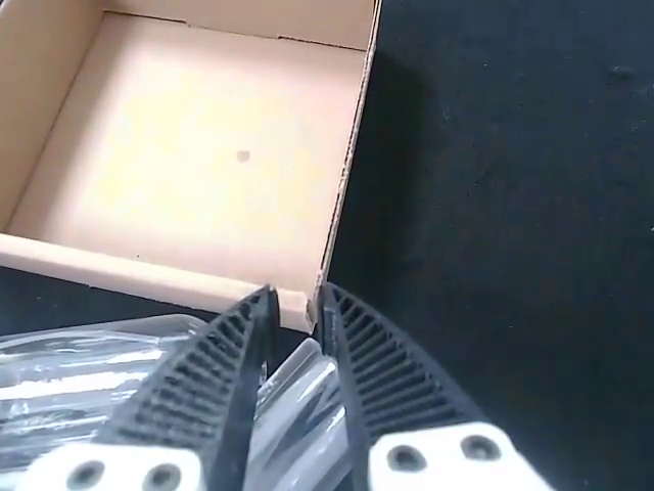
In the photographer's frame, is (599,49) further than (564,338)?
Yes

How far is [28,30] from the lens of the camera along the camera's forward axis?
8.01 inches

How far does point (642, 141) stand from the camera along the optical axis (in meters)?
0.21

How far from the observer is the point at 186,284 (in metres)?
0.15

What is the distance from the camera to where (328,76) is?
0.23 metres

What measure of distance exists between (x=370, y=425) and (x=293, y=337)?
11.1 cm

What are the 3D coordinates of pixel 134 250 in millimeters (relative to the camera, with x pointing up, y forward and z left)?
(-5, 210, 84)

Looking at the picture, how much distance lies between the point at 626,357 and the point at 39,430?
231 mm

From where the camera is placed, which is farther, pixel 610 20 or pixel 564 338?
pixel 610 20

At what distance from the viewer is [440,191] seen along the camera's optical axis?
213mm

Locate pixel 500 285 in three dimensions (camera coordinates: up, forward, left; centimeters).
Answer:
(-1.9, 19.7, -7.6)

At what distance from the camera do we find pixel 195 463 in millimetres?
74

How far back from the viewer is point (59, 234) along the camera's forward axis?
0.21 metres

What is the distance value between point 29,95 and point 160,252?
9.4 centimetres

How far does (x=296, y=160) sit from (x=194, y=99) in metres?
0.06

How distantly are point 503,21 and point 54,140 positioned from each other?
0.24 metres

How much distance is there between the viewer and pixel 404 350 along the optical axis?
0.335ft

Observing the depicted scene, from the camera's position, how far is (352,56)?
0.24 metres

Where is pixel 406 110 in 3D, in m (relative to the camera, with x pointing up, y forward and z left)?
(0.063, 0.228, -0.042)

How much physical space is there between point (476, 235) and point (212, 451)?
0.518ft
